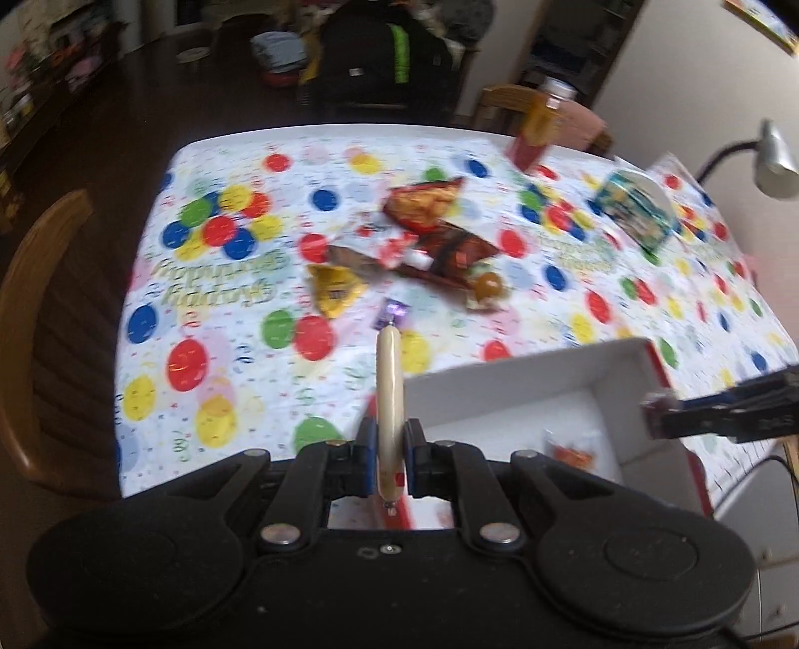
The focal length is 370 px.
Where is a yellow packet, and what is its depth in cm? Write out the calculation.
Position in the image: (337, 287)
Endpoints: (309, 264), (350, 305)
Size in the image = sqrt((350 - 309)^2 + (305 - 264)^2) = 58 px
Real size: about 5.9 cm
Depth = focal length * real size / size in the image = 370 * 5.9 / 58 = 37.6 cm
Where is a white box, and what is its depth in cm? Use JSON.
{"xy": [500, 406], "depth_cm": 33.2}
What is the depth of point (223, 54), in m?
2.237
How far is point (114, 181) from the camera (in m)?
1.337
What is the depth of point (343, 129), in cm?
54.6
